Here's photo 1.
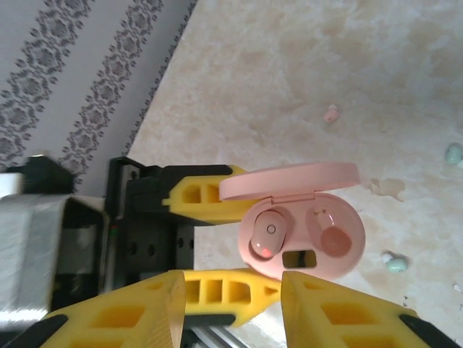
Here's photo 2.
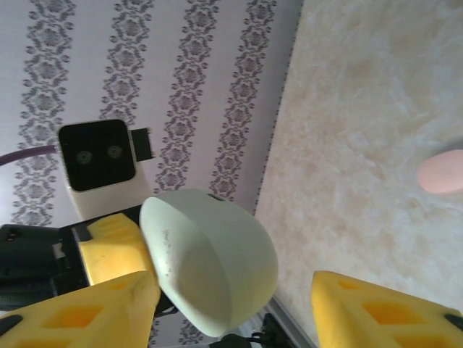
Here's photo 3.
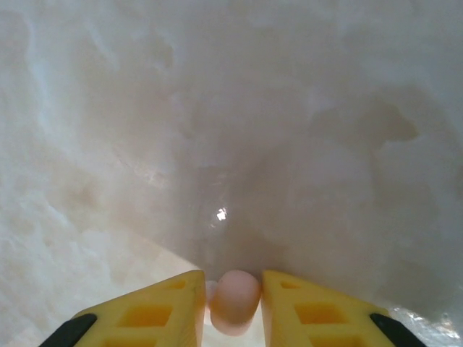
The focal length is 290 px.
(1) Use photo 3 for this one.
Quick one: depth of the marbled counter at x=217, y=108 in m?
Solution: That's 0.085 meters.
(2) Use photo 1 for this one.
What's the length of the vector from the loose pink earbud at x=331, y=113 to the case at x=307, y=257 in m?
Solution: My estimate is 0.339 meters.
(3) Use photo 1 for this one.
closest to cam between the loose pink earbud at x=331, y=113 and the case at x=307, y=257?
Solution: The case, it seems.
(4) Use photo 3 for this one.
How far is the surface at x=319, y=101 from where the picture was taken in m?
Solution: I'd estimate 0.073 meters.
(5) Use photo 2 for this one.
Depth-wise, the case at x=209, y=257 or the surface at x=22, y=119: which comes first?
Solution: The case at x=209, y=257 is in front.
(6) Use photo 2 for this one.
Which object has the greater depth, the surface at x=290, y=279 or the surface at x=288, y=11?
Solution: The surface at x=288, y=11, I'd say.
